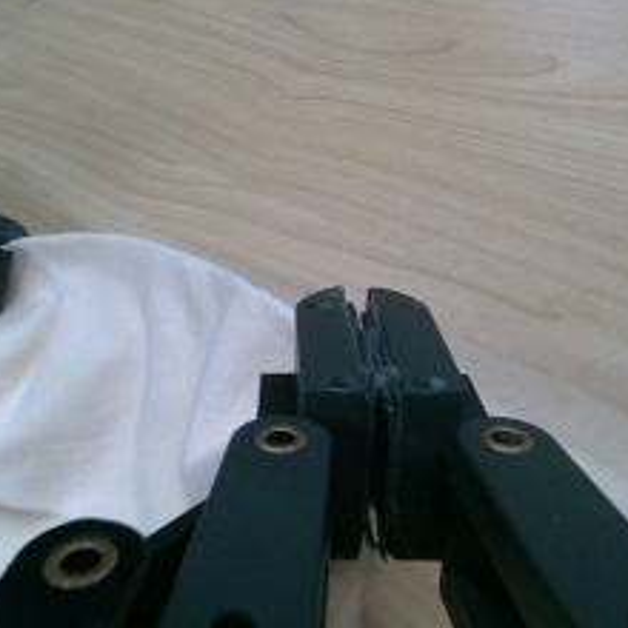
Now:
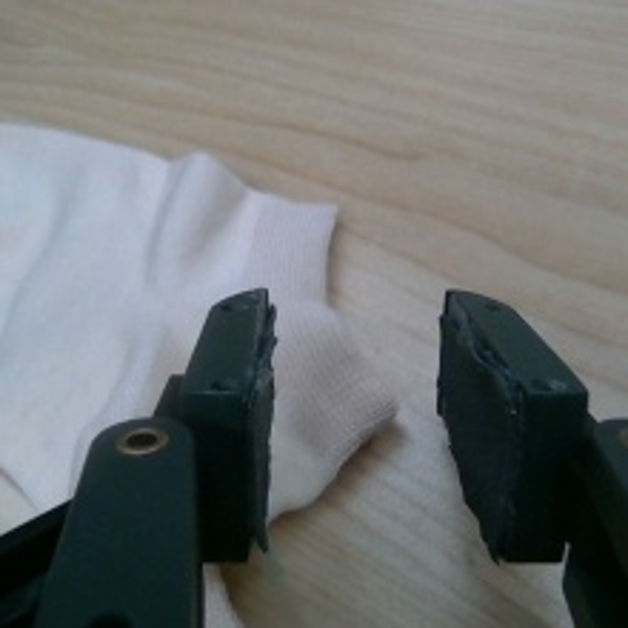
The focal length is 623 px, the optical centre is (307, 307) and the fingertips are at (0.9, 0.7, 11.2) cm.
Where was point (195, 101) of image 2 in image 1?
[332, 235]
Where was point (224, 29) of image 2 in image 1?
[358, 159]
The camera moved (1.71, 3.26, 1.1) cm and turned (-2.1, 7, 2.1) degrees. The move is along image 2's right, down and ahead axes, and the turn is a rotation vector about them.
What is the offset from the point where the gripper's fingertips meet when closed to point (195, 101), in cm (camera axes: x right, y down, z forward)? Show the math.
Match in image 1: (332, 235)
Lens distortion: small
Corrected for the turn = (332, 235) rotated by (2.1, -7, -2.1) degrees = (253, 212)
Parallax in y = 212 - 101 = 111 px
Pixels from centre = 212 - 307 = -95 px
Depth = (focal length × move down - pixels from centre × move ahead) / parallax = (623 × 3.26 - (-95) × 1.1) / 111 = (2030.98 - (-104.5)) / 111 = 2135.48 / 111 = 19.2 cm
Right of the camera = (x - centre x) × depth / focal length = (195 - 307) × 19.2 / 623 = -3.5 cm
Down from the camera = (y - centre y) × depth / focal length = (101 - 307) × 19.2 / 623 = -6.3 cm
Offset = (right, down, depth) - fingertips = (-3.5, -6.3, 19.2) - (0.9, 0.7, 11.2) = (-4.4, -7.0, 8.0) cm
Between the fingers? no
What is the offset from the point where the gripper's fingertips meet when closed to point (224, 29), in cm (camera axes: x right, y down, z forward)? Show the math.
Match in image 1: (358, 159)
Lens distortion: small
Corrected for the turn = (358, 159) rotated by (2.1, -7, -2.1) degrees = (276, 135)
Parallax in y = 135 - 29 = 106 px
Pixels from centre = 135 - 307 = -172 px
Depth = (focal length × move down - pixels from centre × move ahead) / parallax = (623 × 3.26 - (-172) × 1.1) / 106 = (2030.98 - (-189.2)) / 106 = 2220.18 / 106 = 20.9 cm
Right of the camera = (x - centre x) × depth / focal length = (224 - 307) × 20.9 / 623 = -2.8 cm
Down from the camera = (y - centre y) × depth / focal length = (29 - 307) × 20.9 / 623 = -9.3 cm
Offset = (right, down, depth) - fingertips = (-2.8, -9.3, 20.9) - (0.9, 0.7, 11.2) = (-3.7, -10.0, 9.7) cm
Between the fingers? no
